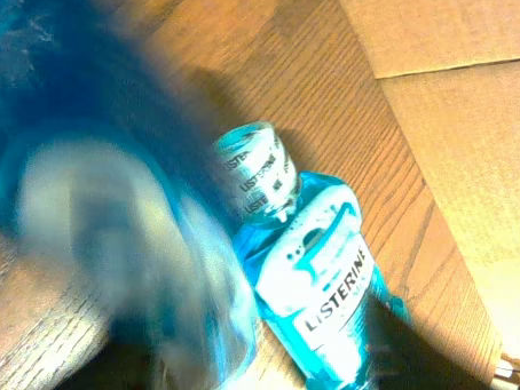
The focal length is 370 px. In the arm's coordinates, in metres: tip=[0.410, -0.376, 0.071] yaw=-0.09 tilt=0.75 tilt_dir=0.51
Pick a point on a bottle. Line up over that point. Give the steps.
Bottle: at (313, 273)
Spot straight below the gripper: (142, 261)
Gap right in the picture ~ 0.060 m
Gap up in the picture ~ -0.006 m
Picture right, in the arm's axes = (cos(yaw), sin(yaw)) = (cos(-0.09), sin(-0.09)) = (0.996, -0.090)
Picture up, in the arm's axes = (-sin(yaw), cos(yaw)) = (0.090, 0.996)
Move = gap right * picture right + gap up * picture up = 0.060 * (0.996, -0.090) + (-0.006) * (0.090, 0.996) = (0.059, -0.011) m
New position = tip + move = (0.410, -0.376) + (0.059, -0.011) = (0.469, -0.387) m
Length of the move = sqrt(0.059**2 + (-0.011)**2) = 0.060 m
Lined up before moving (within 0.02 m)? 0.060 >= 0.02, so no
